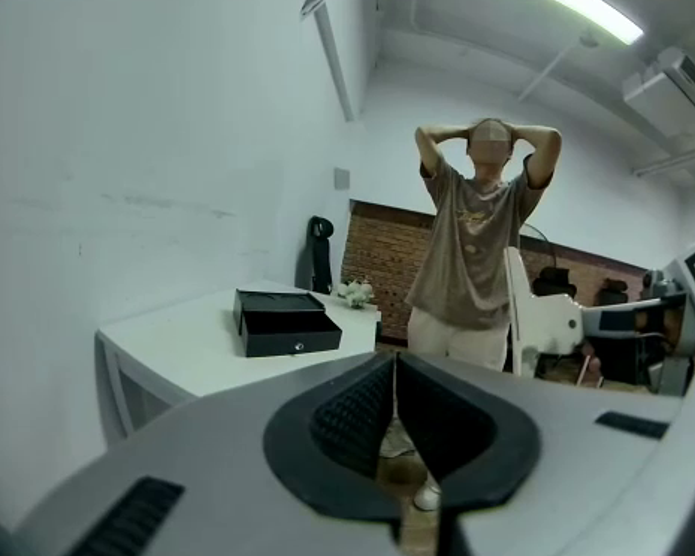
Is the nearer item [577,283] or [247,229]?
[247,229]

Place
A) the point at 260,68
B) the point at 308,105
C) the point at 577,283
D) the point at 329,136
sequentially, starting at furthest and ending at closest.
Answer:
the point at 577,283 > the point at 329,136 > the point at 308,105 > the point at 260,68

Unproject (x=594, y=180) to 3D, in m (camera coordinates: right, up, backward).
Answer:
(3.029, 1.123, -1.597)

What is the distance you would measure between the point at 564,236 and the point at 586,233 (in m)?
0.40

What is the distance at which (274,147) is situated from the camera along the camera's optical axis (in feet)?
3.15

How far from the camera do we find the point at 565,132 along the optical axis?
1575mm

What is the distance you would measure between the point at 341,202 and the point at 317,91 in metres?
1.08

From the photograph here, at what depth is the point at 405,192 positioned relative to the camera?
201.5cm

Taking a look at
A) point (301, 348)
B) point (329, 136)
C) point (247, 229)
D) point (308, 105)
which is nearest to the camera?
point (301, 348)

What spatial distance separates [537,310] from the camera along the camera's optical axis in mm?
185

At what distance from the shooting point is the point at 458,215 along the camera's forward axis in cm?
75.3

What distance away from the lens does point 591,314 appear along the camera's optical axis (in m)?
0.14

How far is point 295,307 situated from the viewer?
27.43 inches

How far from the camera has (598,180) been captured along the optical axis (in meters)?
1.58

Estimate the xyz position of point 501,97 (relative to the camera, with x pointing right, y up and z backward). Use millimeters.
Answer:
(1690, 2042, -1673)

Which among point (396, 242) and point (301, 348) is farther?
point (396, 242)

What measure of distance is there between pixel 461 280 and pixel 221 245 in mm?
891

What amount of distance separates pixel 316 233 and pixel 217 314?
3.855 ft

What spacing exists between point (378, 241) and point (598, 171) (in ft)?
10.03

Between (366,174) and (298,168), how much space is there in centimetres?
98.6

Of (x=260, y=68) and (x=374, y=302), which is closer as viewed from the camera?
(x=260, y=68)

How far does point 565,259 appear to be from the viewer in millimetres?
1957

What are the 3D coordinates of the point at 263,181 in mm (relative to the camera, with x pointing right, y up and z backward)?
(-399, 428, -978)
